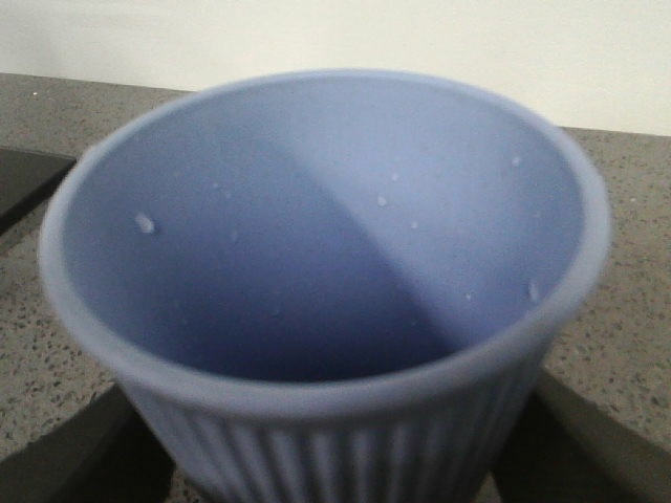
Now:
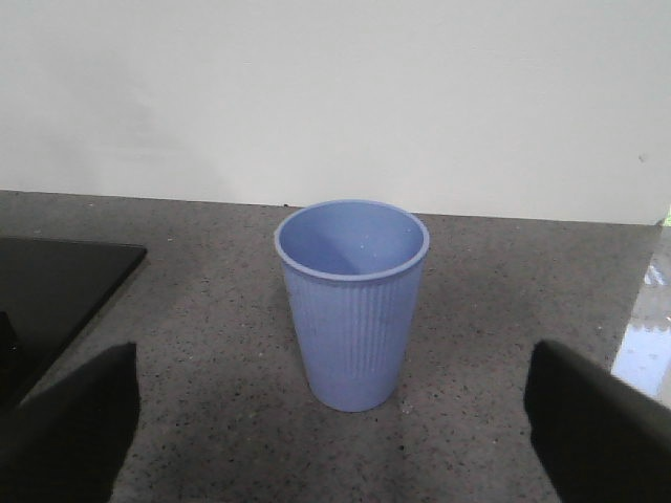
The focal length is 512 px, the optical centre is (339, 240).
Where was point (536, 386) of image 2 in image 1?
on the gripper
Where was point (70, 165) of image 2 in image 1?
[20, 32]
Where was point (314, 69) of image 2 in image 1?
out of view
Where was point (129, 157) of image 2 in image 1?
[89, 20]
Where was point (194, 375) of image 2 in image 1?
[46, 424]
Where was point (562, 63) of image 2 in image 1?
out of view
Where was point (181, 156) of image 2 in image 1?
[157, 17]
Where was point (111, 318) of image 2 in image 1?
out of view
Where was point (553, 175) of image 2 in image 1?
out of view
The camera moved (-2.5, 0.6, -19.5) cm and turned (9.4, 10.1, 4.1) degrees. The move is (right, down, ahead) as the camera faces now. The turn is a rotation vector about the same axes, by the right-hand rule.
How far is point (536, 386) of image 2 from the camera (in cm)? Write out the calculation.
Same point in image 1: it moves with the camera, so can't triangulate
Depth by eye ~ 11.2 cm
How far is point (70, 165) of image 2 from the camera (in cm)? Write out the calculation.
Same point in image 1: (20, 32)
Lens distortion: small
Without the rotation = (20, 32) rotated by (-9.4, -10.1, -4.1) degrees = (-113, 131)
Disparity in x = -113 - 70 = -183 px
Pixels from centre = -113 - 339 = -452 px
Depth = (focal length * move right - pixels from centre * move ahead) / disparity = (512 * (-2.5) - (-452) * (-19.5)) / (-183) = (-1280 - 8814) / (-183) = -10094 / (-183) = 55.2 cm
